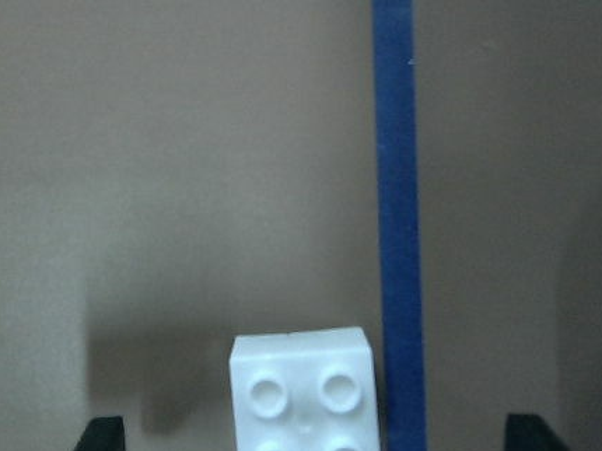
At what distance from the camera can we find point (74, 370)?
162mm

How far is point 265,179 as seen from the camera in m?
0.160

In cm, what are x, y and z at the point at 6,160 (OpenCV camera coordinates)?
(-7.3, -1.6, 15.8)

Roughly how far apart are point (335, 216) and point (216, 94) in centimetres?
4.2

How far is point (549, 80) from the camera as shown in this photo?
160mm

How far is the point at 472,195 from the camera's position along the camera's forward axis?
0.161 meters

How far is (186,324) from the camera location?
162 millimetres

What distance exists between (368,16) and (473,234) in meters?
0.060

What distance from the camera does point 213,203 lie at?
160 millimetres

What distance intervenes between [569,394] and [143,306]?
108mm

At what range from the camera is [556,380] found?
0.166 meters

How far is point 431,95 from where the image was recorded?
0.522ft

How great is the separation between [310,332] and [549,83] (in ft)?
0.278

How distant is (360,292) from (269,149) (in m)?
0.042

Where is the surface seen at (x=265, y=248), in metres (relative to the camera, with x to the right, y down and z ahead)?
(-0.009, 0.006, 0.161)

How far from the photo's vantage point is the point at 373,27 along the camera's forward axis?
0.157m

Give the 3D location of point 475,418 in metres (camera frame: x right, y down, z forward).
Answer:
(0.043, 0.048, 0.166)
